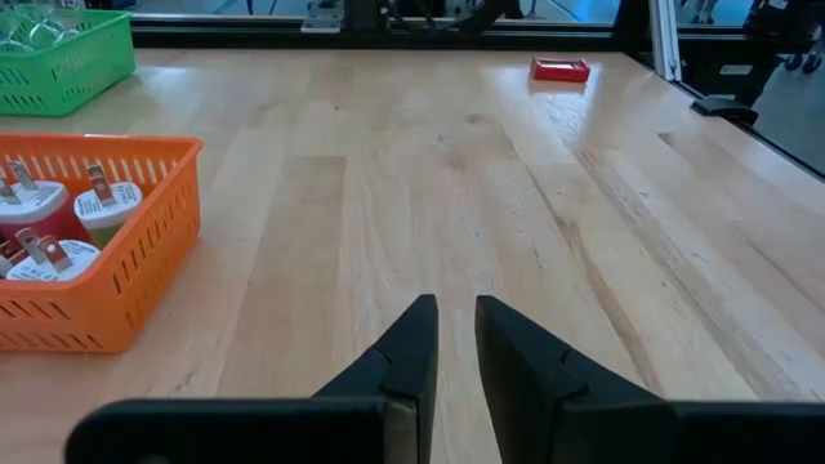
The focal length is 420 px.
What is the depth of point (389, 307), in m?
0.213
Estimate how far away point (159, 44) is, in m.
0.519
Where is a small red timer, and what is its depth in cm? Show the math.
Pixel: (551, 68)
Edge pixels: (531, 67), (589, 71)
Size in the image = sqrt((589 - 531)**2 + (71 - 67)**2) = 58 px
Real size ~ 6.4 cm
Depth = focal length * real size / size in the image = 420 * 6.4 / 58 = 46.3 cm
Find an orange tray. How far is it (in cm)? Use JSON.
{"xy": [84, 315], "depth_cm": 16.2}
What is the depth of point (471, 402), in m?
0.174
